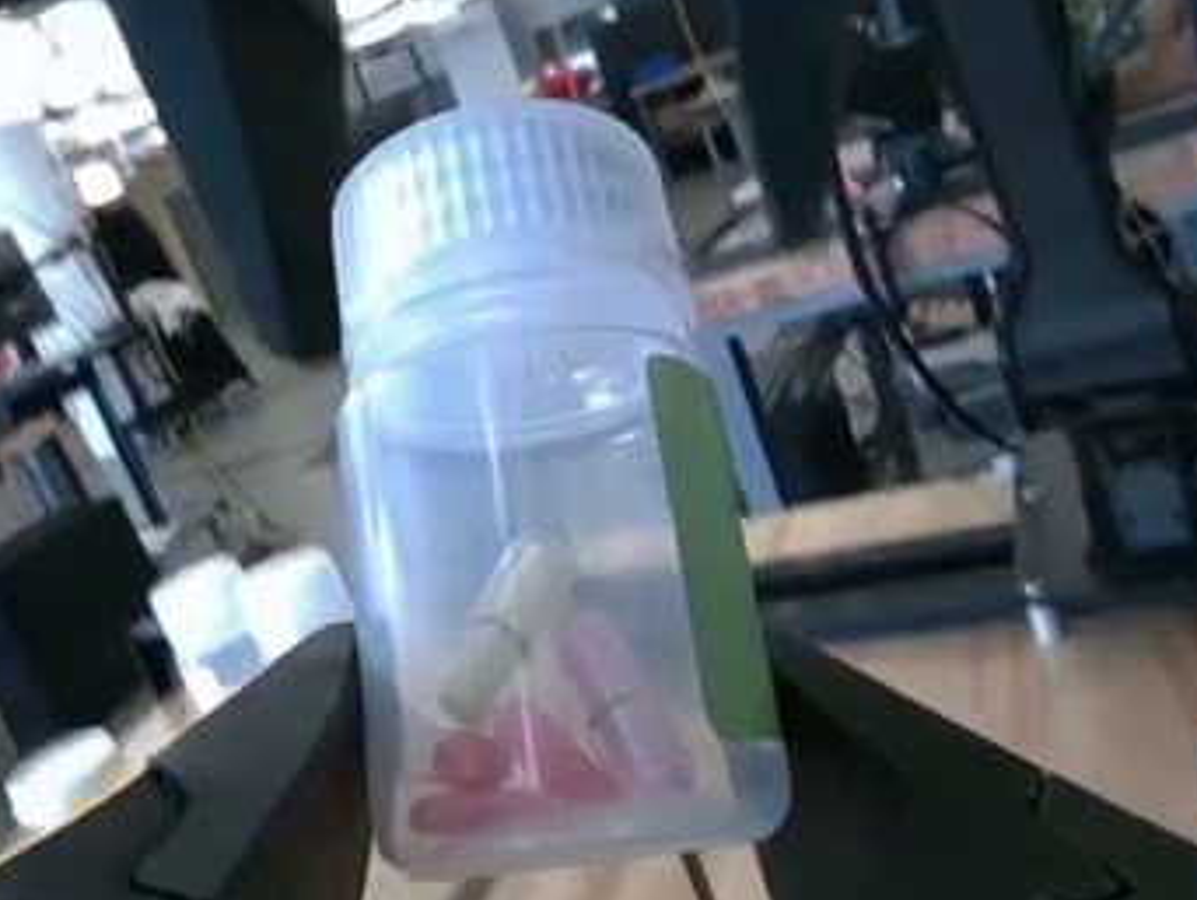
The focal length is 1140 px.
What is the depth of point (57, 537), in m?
3.41
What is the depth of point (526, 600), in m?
0.09
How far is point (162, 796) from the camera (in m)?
0.07
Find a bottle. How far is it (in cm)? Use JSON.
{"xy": [561, 663], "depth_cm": 9.1}
